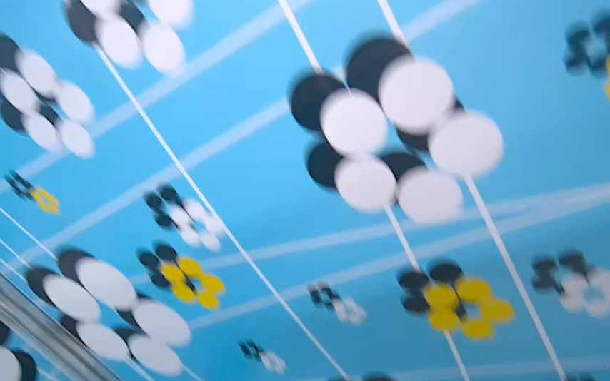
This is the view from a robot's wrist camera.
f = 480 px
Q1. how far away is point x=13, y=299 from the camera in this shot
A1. Somewhere near 28.4 inches.

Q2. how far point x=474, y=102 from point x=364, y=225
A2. The distance is about 5.9 inches.

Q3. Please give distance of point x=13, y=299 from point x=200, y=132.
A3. I'd say 19.3 inches.

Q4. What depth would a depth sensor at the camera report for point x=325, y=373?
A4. 24.9 inches.

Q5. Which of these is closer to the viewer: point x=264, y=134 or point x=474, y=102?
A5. Point x=474, y=102 sits closer.

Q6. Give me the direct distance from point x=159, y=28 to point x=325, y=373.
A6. About 17.6 inches apart.

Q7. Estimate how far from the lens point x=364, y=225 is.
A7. It's about 18.6 inches away.

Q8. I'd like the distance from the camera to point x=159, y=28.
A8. The camera is 16.5 inches from point x=159, y=28.

